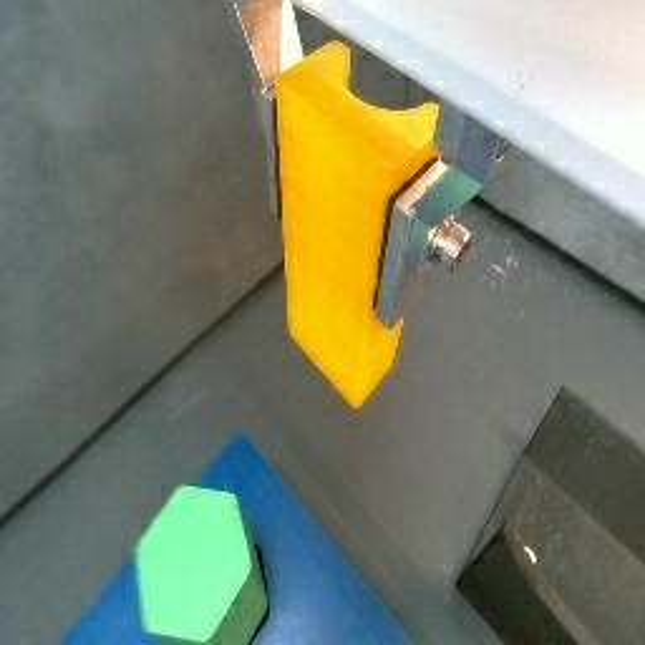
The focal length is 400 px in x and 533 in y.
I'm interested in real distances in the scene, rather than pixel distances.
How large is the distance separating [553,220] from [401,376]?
172mm

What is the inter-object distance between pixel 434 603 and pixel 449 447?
73 mm

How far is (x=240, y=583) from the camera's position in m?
0.13

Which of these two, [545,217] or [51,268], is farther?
[545,217]

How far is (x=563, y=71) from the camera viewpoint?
0.06m

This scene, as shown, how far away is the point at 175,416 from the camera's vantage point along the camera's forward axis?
27.4 cm

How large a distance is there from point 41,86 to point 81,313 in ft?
0.35

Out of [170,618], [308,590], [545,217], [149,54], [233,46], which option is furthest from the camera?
[545,217]

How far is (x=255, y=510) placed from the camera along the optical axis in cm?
19.3

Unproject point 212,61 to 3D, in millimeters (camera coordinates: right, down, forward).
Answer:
(-77, -150, 297)

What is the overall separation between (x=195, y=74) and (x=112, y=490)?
226mm

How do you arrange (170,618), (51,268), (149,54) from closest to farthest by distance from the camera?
(170,618) → (51,268) → (149,54)

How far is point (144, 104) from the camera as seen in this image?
273 millimetres

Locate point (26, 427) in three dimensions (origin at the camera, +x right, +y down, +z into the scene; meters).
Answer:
(-0.178, 0.047, 0.241)

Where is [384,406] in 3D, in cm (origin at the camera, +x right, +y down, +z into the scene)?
(4.8, 4.3, 27.4)

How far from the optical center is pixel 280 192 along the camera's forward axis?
15.1 cm

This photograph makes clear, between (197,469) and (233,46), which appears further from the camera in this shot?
(233,46)

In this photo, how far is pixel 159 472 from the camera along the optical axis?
25.5cm

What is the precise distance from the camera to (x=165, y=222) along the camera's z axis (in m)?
0.28

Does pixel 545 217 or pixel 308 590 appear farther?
pixel 545 217

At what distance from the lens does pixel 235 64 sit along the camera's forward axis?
0.31m

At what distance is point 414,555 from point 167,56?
29.9cm

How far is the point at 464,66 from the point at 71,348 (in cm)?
26.4
